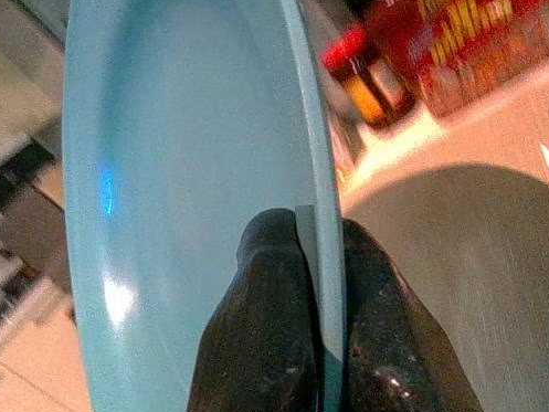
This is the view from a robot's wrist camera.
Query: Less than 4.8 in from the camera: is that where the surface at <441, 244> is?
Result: Nope.
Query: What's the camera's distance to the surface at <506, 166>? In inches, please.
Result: 12.1 in.
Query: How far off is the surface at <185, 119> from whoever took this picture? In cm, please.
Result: 15.2 cm.
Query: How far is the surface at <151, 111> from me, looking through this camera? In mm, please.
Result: 173 mm.
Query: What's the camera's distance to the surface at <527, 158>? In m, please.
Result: 0.296 m.
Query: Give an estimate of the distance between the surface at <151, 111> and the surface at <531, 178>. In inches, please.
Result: 9.2 in.
